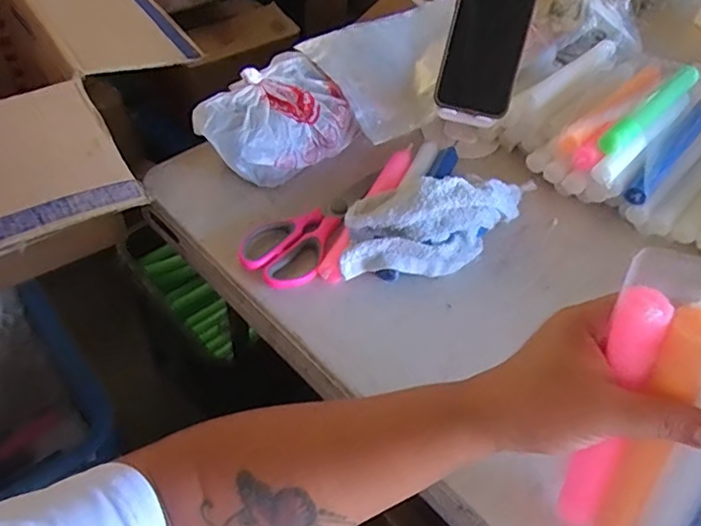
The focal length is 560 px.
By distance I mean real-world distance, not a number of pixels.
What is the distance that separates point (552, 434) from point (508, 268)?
287mm

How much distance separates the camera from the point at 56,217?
487 millimetres

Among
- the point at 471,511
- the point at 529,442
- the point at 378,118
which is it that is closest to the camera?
the point at 529,442

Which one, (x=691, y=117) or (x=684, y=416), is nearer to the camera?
(x=684, y=416)

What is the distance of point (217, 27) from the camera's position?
1.507 m

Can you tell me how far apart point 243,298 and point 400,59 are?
395 millimetres

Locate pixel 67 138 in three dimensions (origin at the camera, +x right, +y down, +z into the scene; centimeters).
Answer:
(-27.4, -12.1, 54.2)

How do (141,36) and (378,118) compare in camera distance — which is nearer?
(378,118)

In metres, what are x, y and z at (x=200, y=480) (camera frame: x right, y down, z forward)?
(-0.084, 0.122, 0.314)

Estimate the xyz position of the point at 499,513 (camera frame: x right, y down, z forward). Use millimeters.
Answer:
(108, 182, 407)

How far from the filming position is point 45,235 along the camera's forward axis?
1.565 ft

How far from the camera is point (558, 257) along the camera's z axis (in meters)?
0.577

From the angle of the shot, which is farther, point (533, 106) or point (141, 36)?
point (141, 36)

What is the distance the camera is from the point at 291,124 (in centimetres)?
58.0

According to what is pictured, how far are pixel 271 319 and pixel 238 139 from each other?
18.2 centimetres

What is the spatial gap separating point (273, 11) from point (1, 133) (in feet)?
4.312

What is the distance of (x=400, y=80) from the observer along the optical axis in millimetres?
684

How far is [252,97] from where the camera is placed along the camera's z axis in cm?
57.5

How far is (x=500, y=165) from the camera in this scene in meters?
0.691

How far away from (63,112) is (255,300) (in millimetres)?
261

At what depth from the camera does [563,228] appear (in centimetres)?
59.8

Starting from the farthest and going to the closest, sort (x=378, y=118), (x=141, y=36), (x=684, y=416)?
(x=141, y=36)
(x=378, y=118)
(x=684, y=416)

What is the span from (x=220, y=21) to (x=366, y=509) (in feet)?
4.903
